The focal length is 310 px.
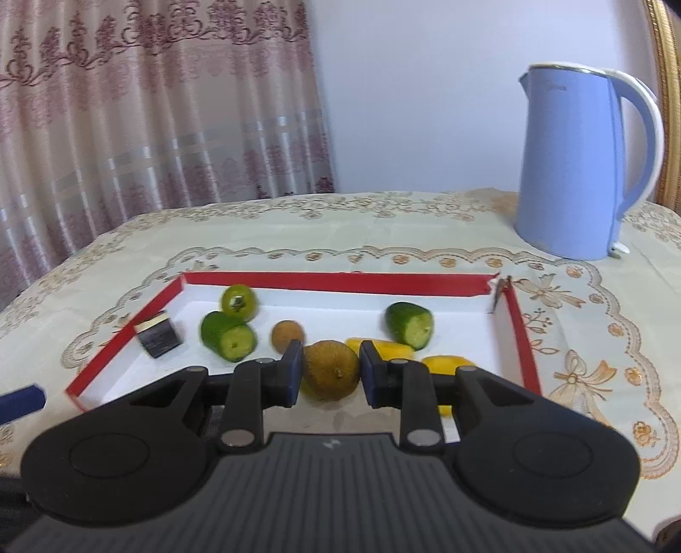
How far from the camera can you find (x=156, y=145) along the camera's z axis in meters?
0.84

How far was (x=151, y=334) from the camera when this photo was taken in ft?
0.78

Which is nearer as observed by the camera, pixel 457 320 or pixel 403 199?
pixel 457 320

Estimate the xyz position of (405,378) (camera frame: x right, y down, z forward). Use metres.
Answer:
(0.021, 0.031, 0.085)

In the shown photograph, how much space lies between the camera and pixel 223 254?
1.408ft

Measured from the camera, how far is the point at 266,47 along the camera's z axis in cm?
98.6

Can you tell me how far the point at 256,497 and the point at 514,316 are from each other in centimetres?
21.1

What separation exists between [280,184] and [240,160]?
0.773ft

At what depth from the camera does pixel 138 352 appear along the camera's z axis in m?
0.25

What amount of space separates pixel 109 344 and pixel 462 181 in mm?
1109

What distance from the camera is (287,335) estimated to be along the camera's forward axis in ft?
0.75

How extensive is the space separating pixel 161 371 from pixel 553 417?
0.27 meters

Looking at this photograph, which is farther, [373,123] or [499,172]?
[373,123]

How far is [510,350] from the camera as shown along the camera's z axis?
0.19 metres

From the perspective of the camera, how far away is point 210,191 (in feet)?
3.29

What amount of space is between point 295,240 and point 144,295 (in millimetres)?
220

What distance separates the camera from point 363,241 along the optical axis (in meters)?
0.40

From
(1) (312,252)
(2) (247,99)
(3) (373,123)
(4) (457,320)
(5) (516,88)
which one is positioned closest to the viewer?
(4) (457,320)

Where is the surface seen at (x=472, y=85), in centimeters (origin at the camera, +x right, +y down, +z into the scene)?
(46.1, -59.9, 83.4)

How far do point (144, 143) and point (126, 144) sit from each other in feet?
0.21

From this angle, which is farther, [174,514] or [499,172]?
[499,172]

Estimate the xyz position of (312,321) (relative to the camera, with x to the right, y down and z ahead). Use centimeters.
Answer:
(-1.6, 4.5, 26.8)

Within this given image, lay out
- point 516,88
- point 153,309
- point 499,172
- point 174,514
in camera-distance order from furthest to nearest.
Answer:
point 499,172 > point 516,88 > point 153,309 > point 174,514
